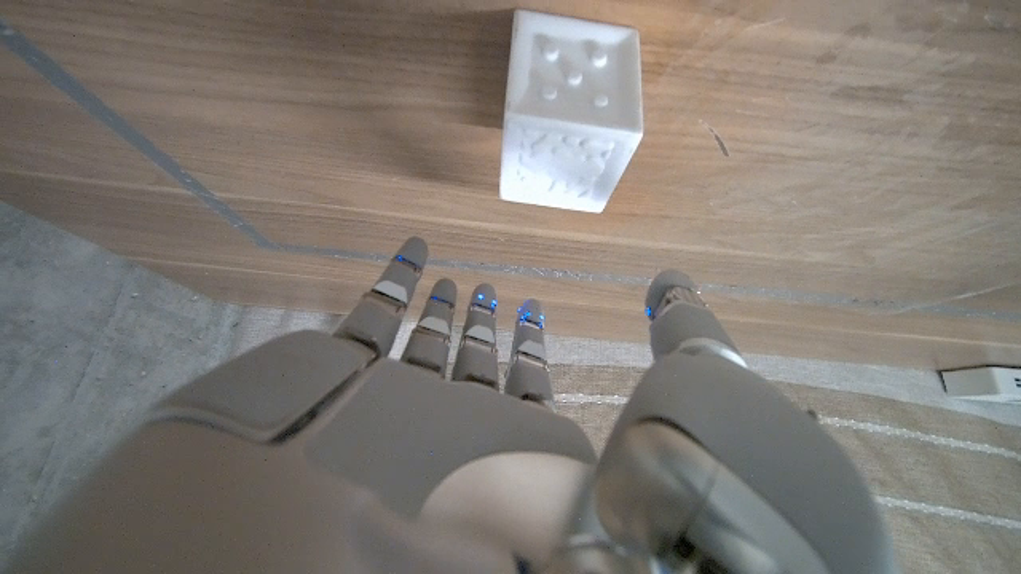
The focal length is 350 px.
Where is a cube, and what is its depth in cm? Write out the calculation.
Location: (570, 109)
Edges: (505, 105), (643, 121)
Span in pixels = √((643 - 505)² + (121 - 105)²) = 139 px
Actual span ≈ 5.1 cm
Depth = focal length · actual span / span in pixels = 350 · 5.1 / 139 = 12.8 cm
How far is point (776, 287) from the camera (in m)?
0.38
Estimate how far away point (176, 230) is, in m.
0.35
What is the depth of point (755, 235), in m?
0.29
